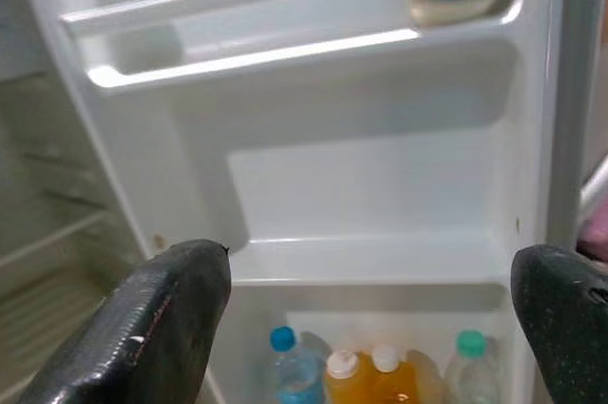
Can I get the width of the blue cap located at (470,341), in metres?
Just about 0.031 m.
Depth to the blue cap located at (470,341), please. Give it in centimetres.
The depth is 49.1 cm.
